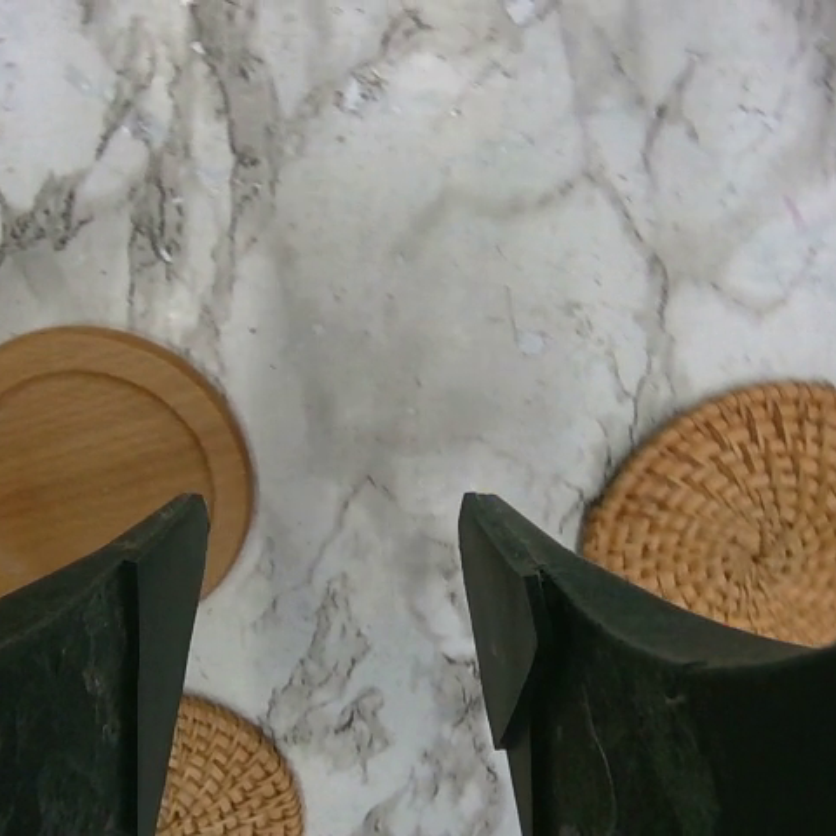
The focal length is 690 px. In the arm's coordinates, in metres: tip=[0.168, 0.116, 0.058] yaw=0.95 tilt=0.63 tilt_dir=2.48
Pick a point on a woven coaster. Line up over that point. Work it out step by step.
Woven coaster: at (765, 514)
Where the gripper would land: (331, 444)
Offset right in the image ~ 0.126 m
Offset up in the image ~ -0.021 m
Image right, in the arm's axes = (cos(yaw), sin(yaw)) = (cos(0.95), sin(0.95)) = (0.582, 0.813)
Image up, in the arm's axes = (-sin(yaw), cos(yaw)) = (-0.813, 0.582)
Move = offset right * image right + offset up * image up = 0.126 * (0.582, 0.813) + (-0.021) * (-0.813, 0.582) = (0.090, 0.090) m
Target = tip + move = (0.168, 0.116) + (0.090, 0.090) = (0.258, 0.206) m
Distance to move = sqrt(0.090**2 + 0.090**2) = 0.127 m
Lined up to begin with (within 0.02 m)? 0.127 >= 0.02, so no
